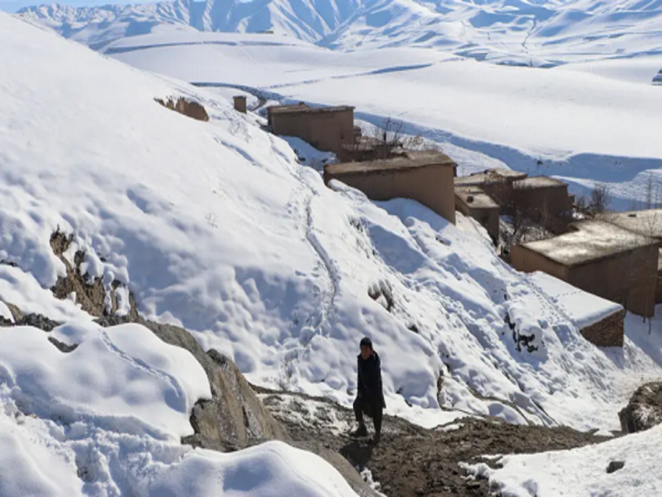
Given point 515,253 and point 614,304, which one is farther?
point 515,253

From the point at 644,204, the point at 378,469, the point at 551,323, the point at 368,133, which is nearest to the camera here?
the point at 378,469

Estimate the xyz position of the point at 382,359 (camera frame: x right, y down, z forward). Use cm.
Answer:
(65, 141, 905)

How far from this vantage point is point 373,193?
53.3 ft

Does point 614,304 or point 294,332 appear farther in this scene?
point 614,304

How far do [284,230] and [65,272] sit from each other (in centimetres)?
387

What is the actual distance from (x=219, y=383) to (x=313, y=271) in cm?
520

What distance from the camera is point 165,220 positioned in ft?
31.7

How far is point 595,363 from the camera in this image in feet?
42.6

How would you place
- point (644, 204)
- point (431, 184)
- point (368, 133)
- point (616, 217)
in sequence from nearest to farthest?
1. point (431, 184)
2. point (616, 217)
3. point (644, 204)
4. point (368, 133)

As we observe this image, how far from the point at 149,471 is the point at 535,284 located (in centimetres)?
1248

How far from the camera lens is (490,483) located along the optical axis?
575 cm

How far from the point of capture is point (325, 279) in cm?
996

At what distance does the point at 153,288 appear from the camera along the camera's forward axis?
28.8 ft

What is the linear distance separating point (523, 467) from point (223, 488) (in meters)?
3.25

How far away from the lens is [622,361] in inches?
554

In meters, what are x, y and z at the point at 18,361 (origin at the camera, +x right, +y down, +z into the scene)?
(-1.88, 0.68, 4.29)

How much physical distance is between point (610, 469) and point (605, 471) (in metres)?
0.04

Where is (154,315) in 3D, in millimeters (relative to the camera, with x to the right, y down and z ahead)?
(-2094, 800, 8469)

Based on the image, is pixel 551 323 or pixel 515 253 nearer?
pixel 551 323

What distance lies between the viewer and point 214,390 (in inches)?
189

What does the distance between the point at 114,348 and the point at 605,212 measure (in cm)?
2496

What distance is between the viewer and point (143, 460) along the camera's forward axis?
380 centimetres
